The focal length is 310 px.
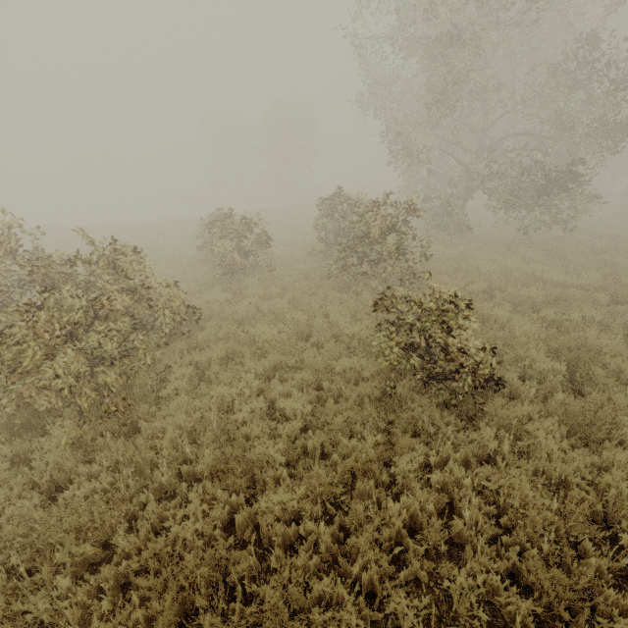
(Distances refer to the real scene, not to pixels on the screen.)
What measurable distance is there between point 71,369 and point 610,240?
1975 centimetres

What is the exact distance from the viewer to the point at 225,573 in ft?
11.4

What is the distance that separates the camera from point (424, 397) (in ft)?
17.8

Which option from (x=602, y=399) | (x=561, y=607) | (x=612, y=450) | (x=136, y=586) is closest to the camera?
(x=561, y=607)

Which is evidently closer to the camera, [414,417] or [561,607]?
[561,607]

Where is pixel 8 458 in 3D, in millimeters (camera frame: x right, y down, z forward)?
(-4445, 2105, 4566)

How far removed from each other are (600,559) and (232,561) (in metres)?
3.81

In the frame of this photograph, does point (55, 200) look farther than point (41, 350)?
Yes

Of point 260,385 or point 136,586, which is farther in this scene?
point 260,385

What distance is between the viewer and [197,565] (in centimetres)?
314

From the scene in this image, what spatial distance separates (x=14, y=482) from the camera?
14.1 ft

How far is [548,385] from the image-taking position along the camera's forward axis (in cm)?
577

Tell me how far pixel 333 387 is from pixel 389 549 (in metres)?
2.74

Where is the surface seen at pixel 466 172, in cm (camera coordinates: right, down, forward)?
(784, -729, 1614)

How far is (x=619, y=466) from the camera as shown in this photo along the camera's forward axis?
162 inches

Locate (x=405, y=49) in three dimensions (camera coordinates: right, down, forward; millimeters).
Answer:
(4113, -11856, 14078)

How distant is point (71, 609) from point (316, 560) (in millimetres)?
2349

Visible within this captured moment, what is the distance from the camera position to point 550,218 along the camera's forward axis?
42.7 feet

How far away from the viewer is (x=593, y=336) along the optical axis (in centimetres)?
658

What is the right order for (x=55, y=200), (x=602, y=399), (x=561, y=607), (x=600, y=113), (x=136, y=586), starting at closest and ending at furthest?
(x=561, y=607) < (x=136, y=586) < (x=602, y=399) < (x=600, y=113) < (x=55, y=200)

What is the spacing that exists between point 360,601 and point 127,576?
2513mm
